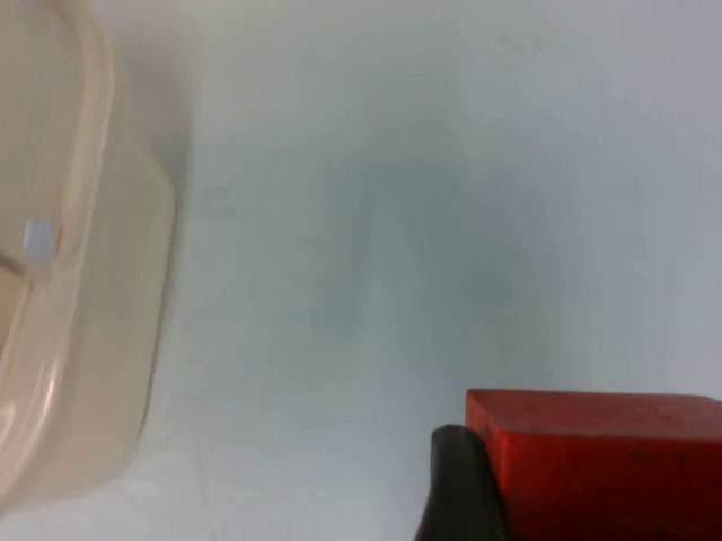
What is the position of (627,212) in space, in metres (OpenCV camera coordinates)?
(0.155, -0.045, 0.401)

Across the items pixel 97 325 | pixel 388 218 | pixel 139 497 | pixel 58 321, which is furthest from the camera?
pixel 388 218

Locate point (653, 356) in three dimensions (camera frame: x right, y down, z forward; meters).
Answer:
(0.160, 0.036, 0.378)

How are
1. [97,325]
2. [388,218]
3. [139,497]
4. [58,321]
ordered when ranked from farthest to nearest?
[388,218] → [139,497] → [97,325] → [58,321]

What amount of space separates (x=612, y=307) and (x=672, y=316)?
32 mm

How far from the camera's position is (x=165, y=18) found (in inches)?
18.02

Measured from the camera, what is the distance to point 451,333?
389 mm

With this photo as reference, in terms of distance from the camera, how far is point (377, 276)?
1.316 ft

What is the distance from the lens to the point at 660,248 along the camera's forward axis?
39.4cm

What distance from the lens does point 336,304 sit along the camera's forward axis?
1.307 feet

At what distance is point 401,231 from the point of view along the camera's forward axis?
40.7cm

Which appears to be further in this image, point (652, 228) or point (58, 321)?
point (652, 228)

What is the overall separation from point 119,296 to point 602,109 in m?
0.298

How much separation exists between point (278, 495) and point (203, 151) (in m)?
0.213

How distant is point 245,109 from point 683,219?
0.270m

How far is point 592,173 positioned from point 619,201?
23 mm

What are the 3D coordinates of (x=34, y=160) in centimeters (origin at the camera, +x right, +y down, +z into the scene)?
(-11.8, -4.7, 25.3)

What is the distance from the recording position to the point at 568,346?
1.255 feet

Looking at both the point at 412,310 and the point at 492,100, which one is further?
the point at 492,100

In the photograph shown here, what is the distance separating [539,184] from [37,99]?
27.3 centimetres

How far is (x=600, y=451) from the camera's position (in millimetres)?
108

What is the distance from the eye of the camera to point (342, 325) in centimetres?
39.5
